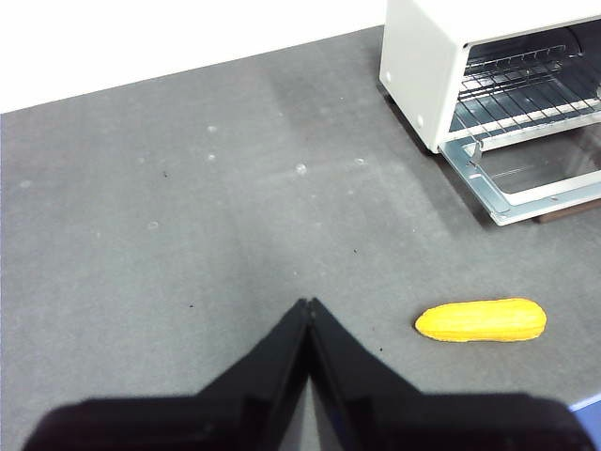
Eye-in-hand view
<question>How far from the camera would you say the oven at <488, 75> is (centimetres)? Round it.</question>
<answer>roughly 74 cm</answer>
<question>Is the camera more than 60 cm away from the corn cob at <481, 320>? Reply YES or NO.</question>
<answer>NO</answer>
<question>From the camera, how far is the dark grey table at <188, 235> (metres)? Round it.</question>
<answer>roughly 0.59 m</answer>
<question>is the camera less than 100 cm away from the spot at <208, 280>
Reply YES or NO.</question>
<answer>YES</answer>
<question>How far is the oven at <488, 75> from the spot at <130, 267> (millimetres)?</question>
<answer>roughly 654 mm</answer>
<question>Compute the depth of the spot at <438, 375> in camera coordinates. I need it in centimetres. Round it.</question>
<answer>roughly 46 cm</answer>
